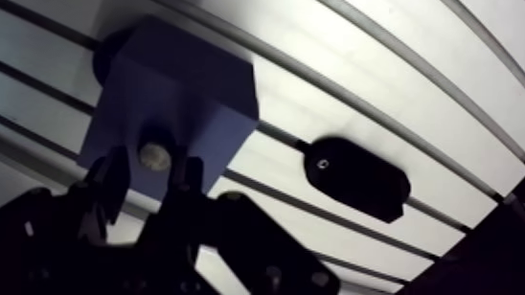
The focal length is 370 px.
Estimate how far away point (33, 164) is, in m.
0.29
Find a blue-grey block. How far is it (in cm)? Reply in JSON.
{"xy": [178, 89], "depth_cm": 17.0}
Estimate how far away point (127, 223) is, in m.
0.31
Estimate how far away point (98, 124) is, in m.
0.18
